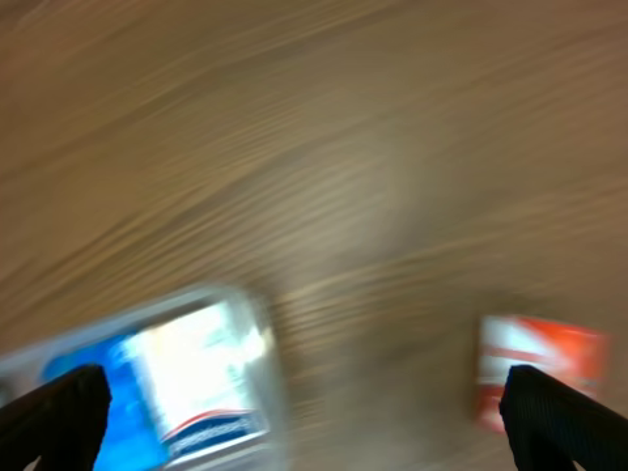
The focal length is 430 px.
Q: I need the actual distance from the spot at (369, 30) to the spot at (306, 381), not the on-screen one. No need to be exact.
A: 0.32 meters.
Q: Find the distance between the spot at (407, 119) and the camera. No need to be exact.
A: 0.37 meters.
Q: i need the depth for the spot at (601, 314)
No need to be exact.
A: 0.35 meters.
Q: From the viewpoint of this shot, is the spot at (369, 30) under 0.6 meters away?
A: Yes.
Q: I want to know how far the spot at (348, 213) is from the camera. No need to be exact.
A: 0.37 meters.
